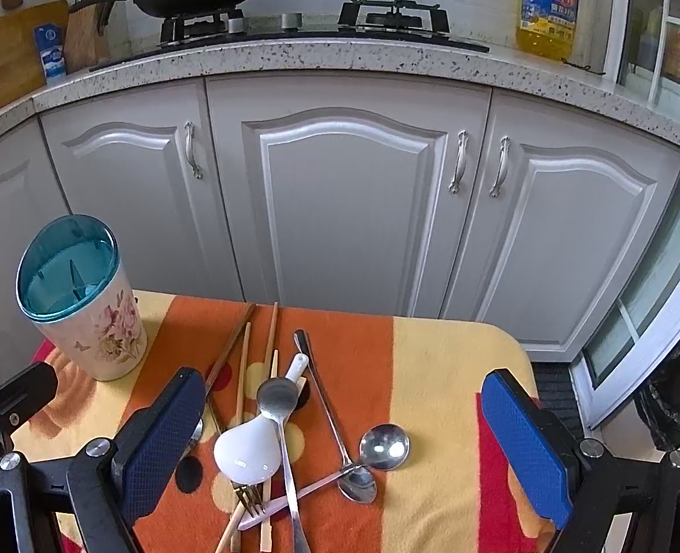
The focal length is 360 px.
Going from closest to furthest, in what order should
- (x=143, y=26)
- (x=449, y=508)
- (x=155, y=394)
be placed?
(x=449, y=508) → (x=155, y=394) → (x=143, y=26)

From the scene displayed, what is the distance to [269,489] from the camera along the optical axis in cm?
24.9

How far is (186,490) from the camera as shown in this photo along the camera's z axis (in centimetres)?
24.2

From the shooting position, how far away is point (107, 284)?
265 millimetres

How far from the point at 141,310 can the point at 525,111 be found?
1.992 ft

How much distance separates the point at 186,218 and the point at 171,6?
484 millimetres

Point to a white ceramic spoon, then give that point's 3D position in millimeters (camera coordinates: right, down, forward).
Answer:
(250, 448), at (-70, 136, 252)

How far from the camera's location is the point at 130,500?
6.0 centimetres

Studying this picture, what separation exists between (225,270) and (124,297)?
1.522 ft

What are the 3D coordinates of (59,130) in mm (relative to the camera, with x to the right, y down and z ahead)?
(-602, -311, 538)

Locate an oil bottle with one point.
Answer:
(548,9)

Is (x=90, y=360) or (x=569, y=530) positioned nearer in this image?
(x=569, y=530)

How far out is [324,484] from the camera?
0.832 feet

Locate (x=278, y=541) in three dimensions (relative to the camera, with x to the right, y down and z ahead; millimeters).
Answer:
(-47, 205, 218)

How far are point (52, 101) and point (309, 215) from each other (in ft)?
1.946

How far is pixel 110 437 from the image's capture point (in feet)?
0.880

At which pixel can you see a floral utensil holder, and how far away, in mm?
(89, 321), 254 mm

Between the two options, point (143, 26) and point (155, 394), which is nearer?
point (155, 394)

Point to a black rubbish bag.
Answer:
(677, 402)

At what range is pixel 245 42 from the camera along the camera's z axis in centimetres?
46.2

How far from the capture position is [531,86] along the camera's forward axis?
0.400 metres
